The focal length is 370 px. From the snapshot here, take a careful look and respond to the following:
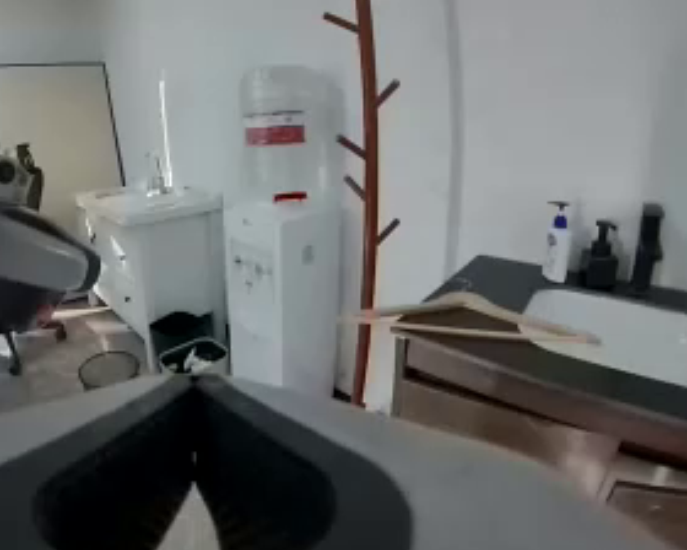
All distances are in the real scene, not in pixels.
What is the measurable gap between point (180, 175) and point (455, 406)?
1.79m

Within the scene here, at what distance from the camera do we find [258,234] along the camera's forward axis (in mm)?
1137

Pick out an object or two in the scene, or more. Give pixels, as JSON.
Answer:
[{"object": "hanger", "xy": [479, 325]}]

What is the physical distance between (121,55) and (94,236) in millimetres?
1392

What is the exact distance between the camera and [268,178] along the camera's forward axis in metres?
1.14

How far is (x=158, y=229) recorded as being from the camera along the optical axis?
1468 mm

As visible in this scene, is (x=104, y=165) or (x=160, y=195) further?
(x=104, y=165)

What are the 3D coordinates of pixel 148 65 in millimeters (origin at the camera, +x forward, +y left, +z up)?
(1781, 1119, 1269)

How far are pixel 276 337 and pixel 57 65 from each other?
8.524 ft

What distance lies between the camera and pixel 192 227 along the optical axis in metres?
1.60

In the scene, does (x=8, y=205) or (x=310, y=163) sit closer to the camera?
(x=8, y=205)

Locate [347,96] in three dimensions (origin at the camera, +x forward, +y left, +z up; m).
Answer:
(1.122, -0.038, 0.554)

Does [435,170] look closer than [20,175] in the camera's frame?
No

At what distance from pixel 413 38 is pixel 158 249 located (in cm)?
129.2

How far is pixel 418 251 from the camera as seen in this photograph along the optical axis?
1161 mm

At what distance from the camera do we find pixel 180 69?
1.60m

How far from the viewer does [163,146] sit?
6.271 feet

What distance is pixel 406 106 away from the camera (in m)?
1.03
